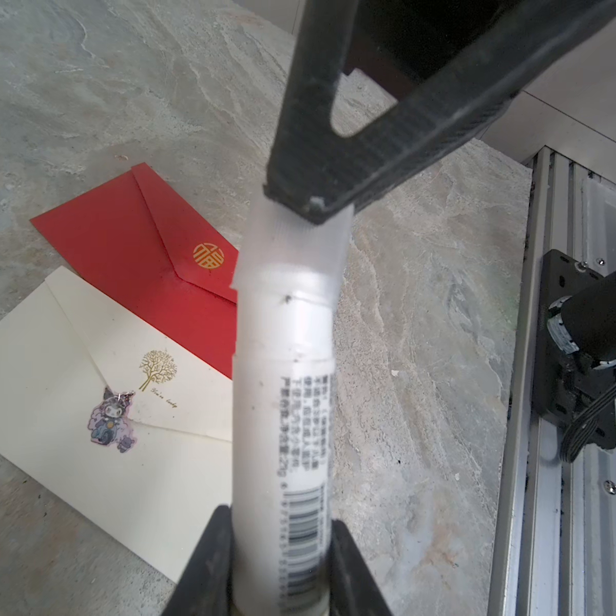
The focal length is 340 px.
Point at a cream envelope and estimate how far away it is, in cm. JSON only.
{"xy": [22, 390], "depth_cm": 21.7}
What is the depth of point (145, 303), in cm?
26.0
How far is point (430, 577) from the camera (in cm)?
22.5
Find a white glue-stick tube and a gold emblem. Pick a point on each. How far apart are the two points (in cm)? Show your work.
White glue-stick tube: pixel (278, 366), depth ≈ 7.5 cm
Gold emblem: pixel (207, 255), depth ≈ 29.0 cm
Difference in the image plane ≈ 8.5 cm
Depth difference = 29.0 - 7.5 = 21.5 cm
Distance = sqrt(difference in the image plane^2 + depth difference^2) = sqrt(8.5^2 + 21.5^2) = 23.1 cm
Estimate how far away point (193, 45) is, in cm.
42.6
